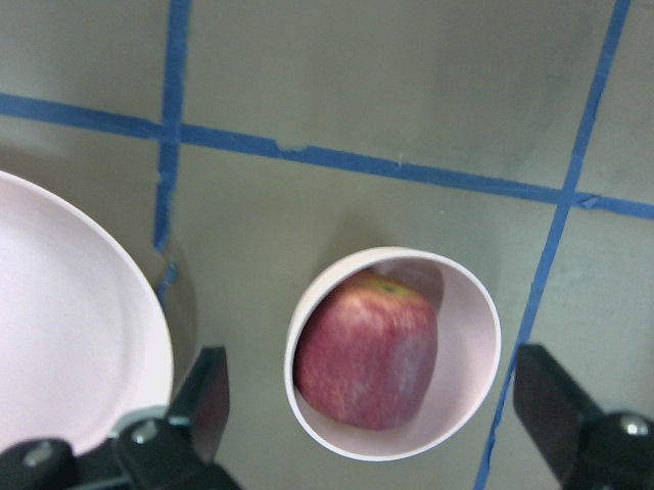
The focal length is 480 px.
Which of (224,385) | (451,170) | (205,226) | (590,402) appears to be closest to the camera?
(590,402)

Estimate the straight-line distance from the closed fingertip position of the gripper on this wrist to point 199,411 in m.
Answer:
0.06

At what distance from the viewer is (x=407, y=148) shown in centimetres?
27.2

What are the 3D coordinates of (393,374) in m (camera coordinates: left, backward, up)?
(-0.029, -0.235, -0.064)

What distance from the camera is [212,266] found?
0.27 metres

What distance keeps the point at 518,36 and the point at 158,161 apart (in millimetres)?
207

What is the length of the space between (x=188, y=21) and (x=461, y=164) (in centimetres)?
16.6

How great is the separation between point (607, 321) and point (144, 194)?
32.2cm

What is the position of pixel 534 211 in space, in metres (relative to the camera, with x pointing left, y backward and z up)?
(-0.127, -0.304, 0.020)

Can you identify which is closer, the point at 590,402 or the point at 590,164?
the point at 590,402

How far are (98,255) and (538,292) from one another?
10.68 inches

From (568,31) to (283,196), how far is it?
0.616 feet

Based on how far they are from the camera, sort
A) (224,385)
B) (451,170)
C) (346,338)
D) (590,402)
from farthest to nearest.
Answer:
(451,170) > (346,338) > (224,385) > (590,402)

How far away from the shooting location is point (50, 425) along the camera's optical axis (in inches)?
10.51

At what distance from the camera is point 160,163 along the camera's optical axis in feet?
0.81

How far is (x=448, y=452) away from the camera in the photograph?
351mm

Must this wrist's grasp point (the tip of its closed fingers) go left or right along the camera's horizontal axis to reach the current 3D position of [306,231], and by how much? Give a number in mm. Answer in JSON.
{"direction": "left", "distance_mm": 28}

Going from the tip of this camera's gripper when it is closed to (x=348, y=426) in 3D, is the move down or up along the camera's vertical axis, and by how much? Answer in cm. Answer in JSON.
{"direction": "down", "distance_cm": 6.5}

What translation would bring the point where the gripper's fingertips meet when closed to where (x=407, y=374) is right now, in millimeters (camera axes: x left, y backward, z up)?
(-24, -79, -27)

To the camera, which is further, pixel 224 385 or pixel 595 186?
pixel 595 186

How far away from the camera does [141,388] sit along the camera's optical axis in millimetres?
262

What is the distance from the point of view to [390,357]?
0.23m

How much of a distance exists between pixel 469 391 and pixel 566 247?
0.12 metres

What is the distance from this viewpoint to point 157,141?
24.2 cm

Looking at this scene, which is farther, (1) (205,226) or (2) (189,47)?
(1) (205,226)

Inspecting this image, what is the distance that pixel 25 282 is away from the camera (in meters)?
0.24

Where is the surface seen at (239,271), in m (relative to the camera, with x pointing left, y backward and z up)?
(0.055, -0.273, -0.016)
